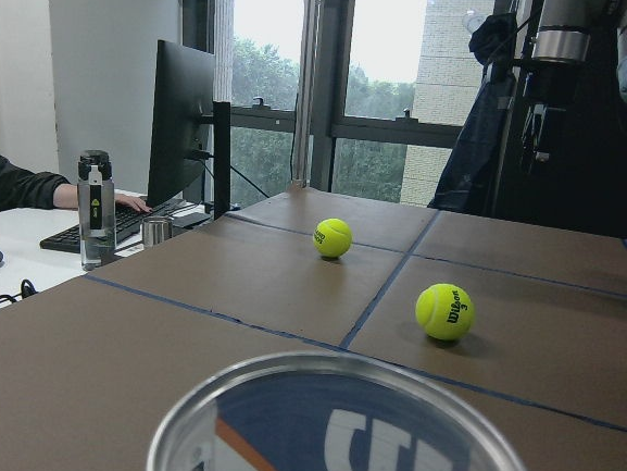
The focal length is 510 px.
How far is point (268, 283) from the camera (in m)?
0.76
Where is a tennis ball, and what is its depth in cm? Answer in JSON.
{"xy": [444, 310], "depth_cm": 59.3}
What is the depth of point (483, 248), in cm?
99.8
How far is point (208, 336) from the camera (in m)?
0.59
